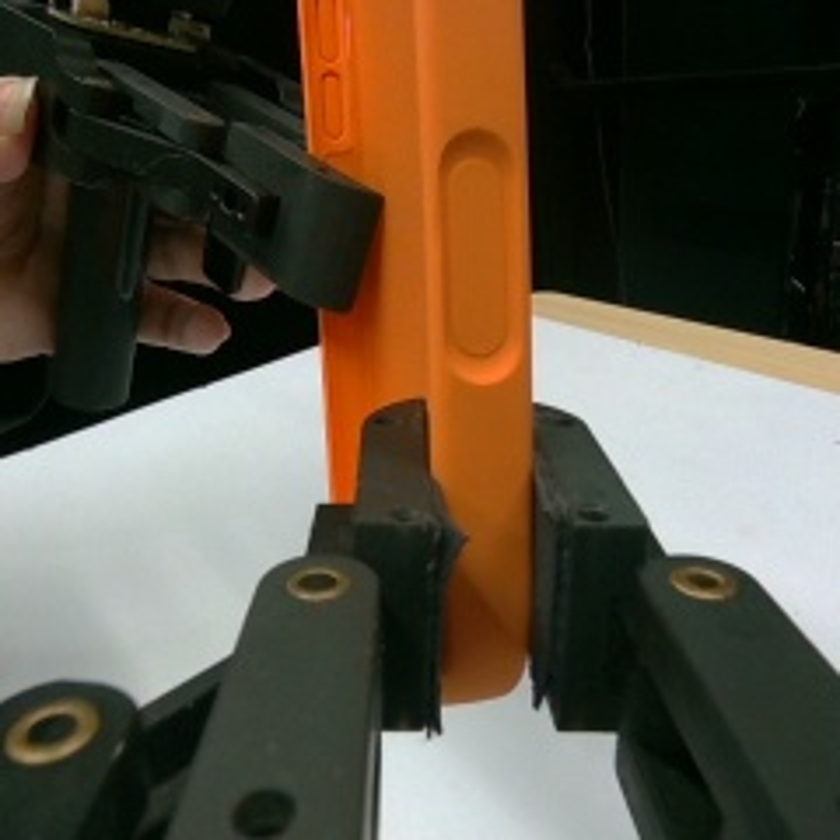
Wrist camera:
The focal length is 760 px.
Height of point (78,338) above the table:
5.4 inches
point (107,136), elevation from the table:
7.7 inches
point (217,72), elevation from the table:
8.1 inches
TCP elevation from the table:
5.8 inches
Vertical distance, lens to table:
8.0 inches
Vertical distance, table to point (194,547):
0.0 inches
